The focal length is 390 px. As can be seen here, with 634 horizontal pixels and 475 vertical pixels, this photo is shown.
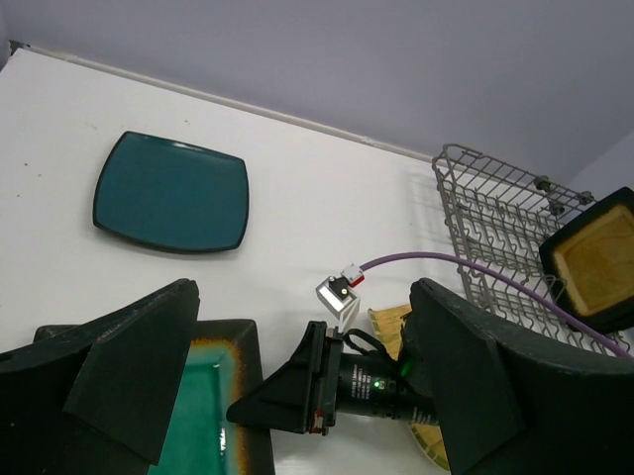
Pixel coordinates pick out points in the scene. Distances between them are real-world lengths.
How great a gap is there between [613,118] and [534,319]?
500 millimetres

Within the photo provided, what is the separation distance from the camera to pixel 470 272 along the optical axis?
0.649 meters

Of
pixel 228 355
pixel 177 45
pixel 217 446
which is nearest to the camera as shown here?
pixel 217 446

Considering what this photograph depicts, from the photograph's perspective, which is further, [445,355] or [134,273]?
[134,273]

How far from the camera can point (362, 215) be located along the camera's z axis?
641 mm

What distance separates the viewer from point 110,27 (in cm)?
59.7

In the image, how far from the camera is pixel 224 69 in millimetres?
668

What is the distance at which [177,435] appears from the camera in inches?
14.10

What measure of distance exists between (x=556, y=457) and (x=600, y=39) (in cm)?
85.4

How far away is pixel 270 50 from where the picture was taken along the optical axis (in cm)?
64.9

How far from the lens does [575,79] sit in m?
0.734

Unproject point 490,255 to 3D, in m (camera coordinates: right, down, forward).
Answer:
(0.315, 0.023, 0.711)

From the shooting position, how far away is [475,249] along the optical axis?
703mm

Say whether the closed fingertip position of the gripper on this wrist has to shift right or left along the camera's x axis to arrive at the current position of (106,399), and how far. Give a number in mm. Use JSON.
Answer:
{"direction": "left", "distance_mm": 43}

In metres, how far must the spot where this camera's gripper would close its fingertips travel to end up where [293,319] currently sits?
0.338

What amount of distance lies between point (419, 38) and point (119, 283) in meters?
0.596

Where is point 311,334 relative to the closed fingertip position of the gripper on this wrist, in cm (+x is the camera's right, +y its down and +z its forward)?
(-0.2, 7.1, 21.7)

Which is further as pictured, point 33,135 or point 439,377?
point 33,135

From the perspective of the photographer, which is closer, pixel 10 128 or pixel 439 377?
pixel 439 377

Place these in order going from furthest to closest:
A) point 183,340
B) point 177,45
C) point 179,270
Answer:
point 177,45 → point 179,270 → point 183,340

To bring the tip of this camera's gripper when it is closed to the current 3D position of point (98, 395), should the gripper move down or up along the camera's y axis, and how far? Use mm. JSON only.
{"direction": "down", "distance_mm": 17}

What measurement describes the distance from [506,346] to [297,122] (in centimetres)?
71.2

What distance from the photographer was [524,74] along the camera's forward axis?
28.29 inches

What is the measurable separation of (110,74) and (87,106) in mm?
90

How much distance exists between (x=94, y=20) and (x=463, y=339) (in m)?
0.720

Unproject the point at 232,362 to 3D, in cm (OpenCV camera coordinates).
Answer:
(-9.3, 12.7, 41.0)

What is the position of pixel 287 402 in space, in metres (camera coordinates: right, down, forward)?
(-0.029, 0.144, 0.349)
